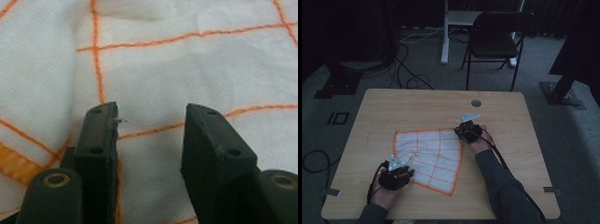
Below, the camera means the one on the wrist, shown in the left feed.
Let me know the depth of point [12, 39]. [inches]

Its depth is about 4.6 in.

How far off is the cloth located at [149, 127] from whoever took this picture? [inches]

I'd estimate 4.2 in.

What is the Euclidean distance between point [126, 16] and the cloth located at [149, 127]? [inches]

Straight line: 2.5 in.

